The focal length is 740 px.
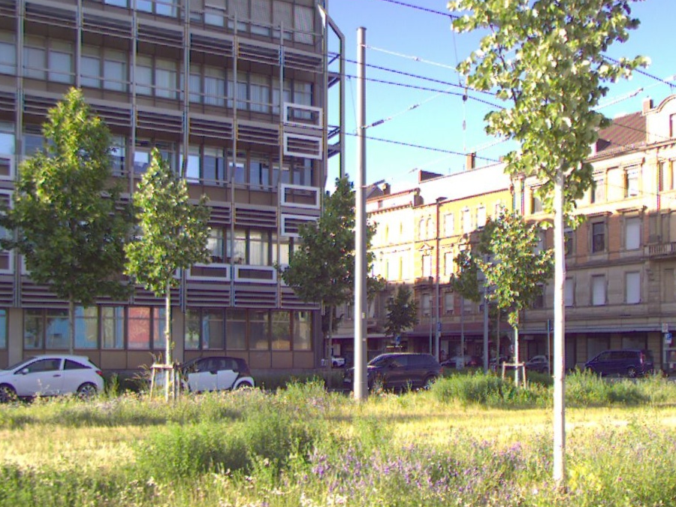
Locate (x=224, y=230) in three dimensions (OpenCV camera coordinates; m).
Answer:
(-5.91, -1.12, 38.48)

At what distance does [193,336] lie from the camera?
42.6 m

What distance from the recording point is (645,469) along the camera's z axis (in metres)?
6.63

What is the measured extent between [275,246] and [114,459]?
30.9 meters

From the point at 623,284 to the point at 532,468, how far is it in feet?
173

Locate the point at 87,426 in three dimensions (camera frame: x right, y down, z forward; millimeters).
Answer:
(-4028, 2665, 11604)

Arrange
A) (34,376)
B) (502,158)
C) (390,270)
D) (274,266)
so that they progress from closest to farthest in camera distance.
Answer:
1. (502,158)
2. (34,376)
3. (274,266)
4. (390,270)

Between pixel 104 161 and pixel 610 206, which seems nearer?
pixel 104 161

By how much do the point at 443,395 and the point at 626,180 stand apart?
1742 inches

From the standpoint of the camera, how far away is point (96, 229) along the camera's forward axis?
2587cm

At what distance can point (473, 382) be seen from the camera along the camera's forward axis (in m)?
20.8

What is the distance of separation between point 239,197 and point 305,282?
28.8 ft

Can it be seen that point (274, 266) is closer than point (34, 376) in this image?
No

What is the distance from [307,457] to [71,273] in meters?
24.4

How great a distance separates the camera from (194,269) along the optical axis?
3635 centimetres

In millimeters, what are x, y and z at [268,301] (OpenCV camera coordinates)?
(-3675, 2464, 38935)

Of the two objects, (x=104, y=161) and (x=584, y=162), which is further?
(x=104, y=161)

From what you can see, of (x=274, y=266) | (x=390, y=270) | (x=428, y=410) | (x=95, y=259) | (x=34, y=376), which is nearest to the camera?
(x=428, y=410)

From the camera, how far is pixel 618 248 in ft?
188

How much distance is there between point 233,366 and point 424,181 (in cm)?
5102

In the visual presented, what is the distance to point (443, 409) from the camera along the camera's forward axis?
616 inches

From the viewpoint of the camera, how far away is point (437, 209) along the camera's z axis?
7225 centimetres

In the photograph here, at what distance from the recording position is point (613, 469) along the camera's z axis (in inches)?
249
